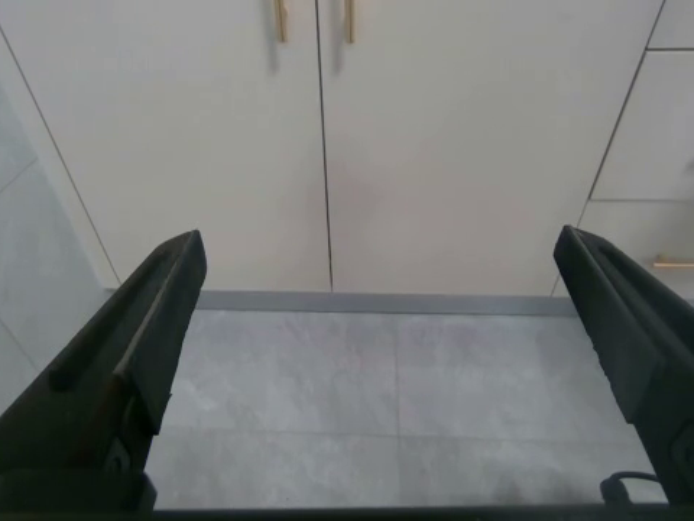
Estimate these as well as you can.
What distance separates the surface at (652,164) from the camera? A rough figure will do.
~71 cm
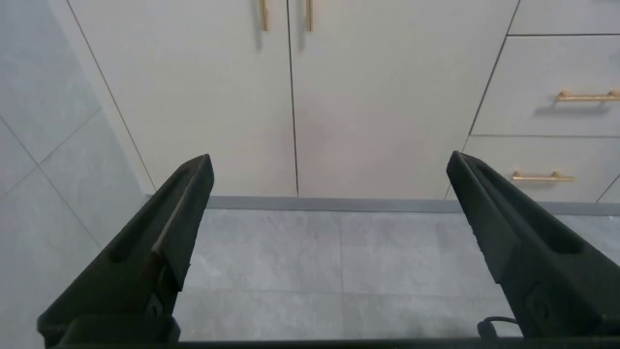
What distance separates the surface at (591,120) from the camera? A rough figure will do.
~72 cm
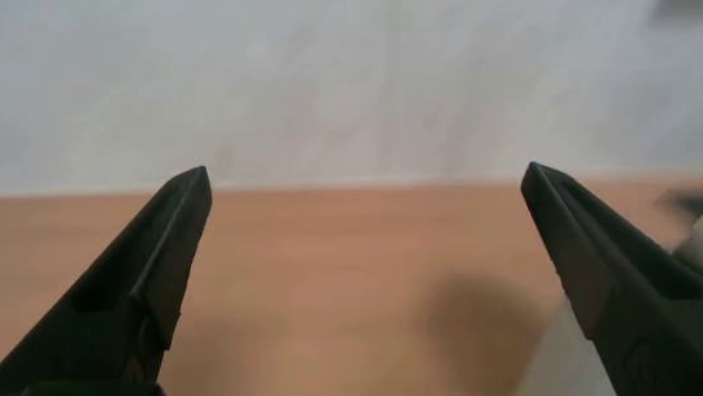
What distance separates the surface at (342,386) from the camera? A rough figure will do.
~46 cm
